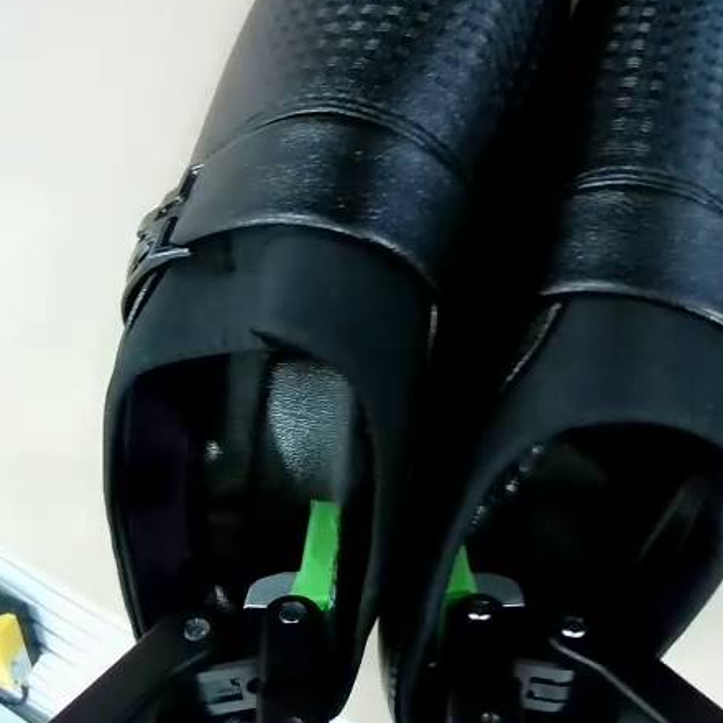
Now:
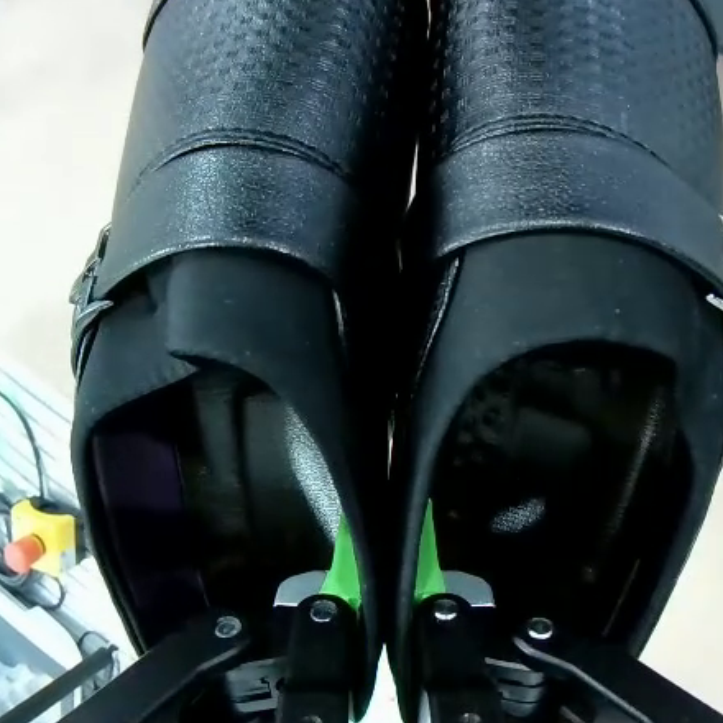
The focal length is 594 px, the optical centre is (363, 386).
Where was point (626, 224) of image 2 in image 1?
moved
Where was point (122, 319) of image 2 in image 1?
moved
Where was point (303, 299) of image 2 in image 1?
moved
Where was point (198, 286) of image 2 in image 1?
moved
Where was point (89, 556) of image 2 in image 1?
[46, 652]
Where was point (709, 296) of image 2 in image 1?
moved
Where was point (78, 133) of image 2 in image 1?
out of view
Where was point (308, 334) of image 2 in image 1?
moved
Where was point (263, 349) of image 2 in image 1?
moved
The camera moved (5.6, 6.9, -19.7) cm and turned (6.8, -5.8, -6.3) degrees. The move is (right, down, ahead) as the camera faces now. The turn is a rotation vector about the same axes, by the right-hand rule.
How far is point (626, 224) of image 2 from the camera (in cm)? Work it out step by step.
In image 1: it moved, so can't triangulate
Estimated depth ≈ 9.4 cm
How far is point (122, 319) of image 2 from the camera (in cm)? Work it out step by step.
In image 1: it moved, so can't triangulate
Estimated depth ≈ 11.1 cm
